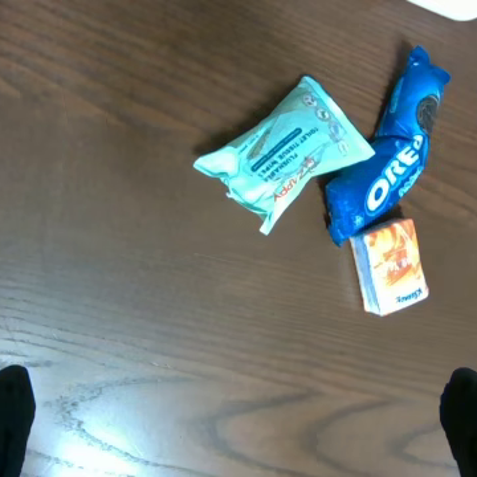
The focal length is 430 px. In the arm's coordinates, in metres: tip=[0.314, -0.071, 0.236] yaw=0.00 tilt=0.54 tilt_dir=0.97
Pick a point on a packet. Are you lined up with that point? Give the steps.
Packet: at (306, 141)
Going straight down, the gripper lands at: (130, 278)
Error right in the image ≈ 0.123 m
Error up in the image ≈ 0.104 m
Image right, in the arm's axes = (cos(yaw), sin(yaw)) = (cos(0.00), sin(0.00)) = (1.000, 0.000)
Image up, in the arm's axes = (-sin(yaw), cos(yaw)) = (0.000, 1.000)
Move = error right * image right + error up * image up = 0.123 * (1.000, 0.000) + 0.104 * (0.000, 1.000) = (0.123, 0.104) m
New position = tip + move = (0.314, -0.071) + (0.123, 0.104) = (0.437, 0.033) m
Distance to move = sqrt(0.123^2 + 0.104^2) = 0.161 m
Lined up (within 0.02 m)? 0.161 >= 0.02, so no
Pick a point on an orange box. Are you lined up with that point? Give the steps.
Orange box: at (386, 251)
Going straight down, the gripper lands at: (130, 278)
Error right in the image ≈ 0.206 m
Error up in the image ≈ 0.021 m
Image right, in the arm's axes = (cos(yaw), sin(yaw)) = (cos(0.00), sin(0.00)) = (1.000, 0.000)
Image up, in the arm's axes = (-sin(yaw), cos(yaw)) = (0.000, 1.000)
Move = error right * image right + error up * image up = 0.206 * (1.000, 0.000) + 0.021 * (0.000, 1.000) = (0.206, 0.021) m
New position = tip + move = (0.314, -0.071) + (0.206, 0.021) = (0.520, -0.050) m
Distance to move = sqrt(0.206^2 + 0.021^2) = 0.207 m
Lined up (within 0.02 m)? 0.207 >= 0.02, so no
